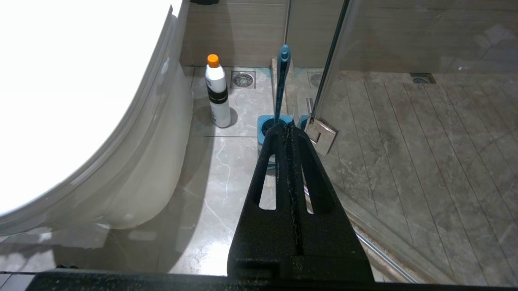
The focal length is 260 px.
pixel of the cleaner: column 217, row 93
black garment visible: no
